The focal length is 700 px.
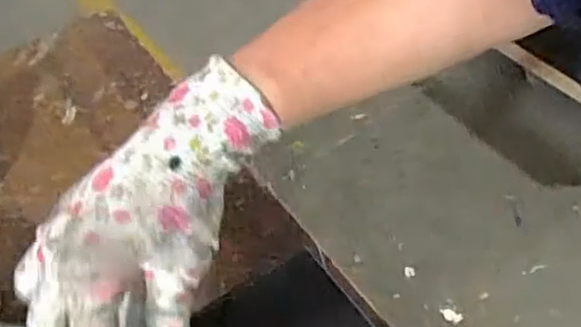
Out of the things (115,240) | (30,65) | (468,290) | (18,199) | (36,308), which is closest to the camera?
(115,240)

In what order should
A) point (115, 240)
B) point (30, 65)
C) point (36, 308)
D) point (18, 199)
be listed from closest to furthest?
point (115, 240)
point (36, 308)
point (18, 199)
point (30, 65)

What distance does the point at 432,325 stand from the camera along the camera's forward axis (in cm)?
134.0

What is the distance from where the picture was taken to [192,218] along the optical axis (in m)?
0.33

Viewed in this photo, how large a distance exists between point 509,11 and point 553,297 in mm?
1102

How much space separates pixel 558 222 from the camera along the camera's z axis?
4.726 feet

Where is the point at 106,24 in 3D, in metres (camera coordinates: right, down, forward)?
(-0.190, -0.146, 0.745)

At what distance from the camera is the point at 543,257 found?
54.69 inches

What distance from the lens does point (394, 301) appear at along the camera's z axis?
135.9 centimetres

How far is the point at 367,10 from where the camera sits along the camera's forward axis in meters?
0.33

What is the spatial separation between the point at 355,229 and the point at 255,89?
1.09m

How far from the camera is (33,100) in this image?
0.69m

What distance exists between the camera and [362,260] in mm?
1400

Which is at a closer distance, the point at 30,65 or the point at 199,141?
the point at 199,141

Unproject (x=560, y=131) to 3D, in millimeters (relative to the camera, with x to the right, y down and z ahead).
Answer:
(578, -69, 1438)

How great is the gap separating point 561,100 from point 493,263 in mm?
369

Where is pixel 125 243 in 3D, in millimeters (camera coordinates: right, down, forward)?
(-72, 35, 317)

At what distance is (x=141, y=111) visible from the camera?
644 mm

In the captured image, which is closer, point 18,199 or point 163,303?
point 163,303

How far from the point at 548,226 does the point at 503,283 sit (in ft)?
0.61

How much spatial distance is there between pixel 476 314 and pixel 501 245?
0.592 ft

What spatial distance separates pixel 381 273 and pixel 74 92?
0.85 m
